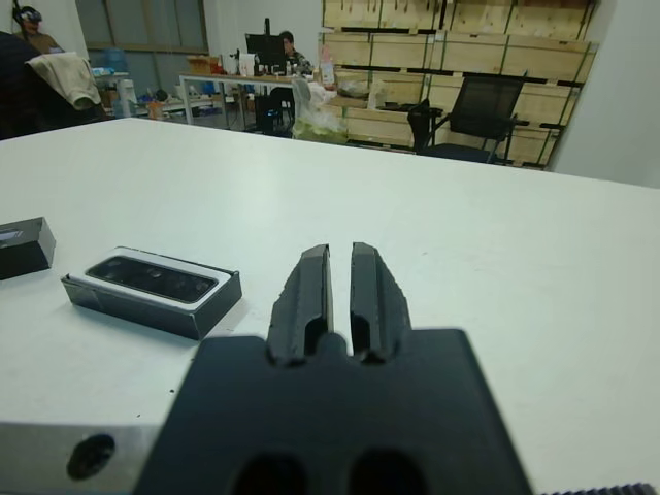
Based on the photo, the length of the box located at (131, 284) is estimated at 10.0 centimeters.
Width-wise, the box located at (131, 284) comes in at 4.4 centimeters.
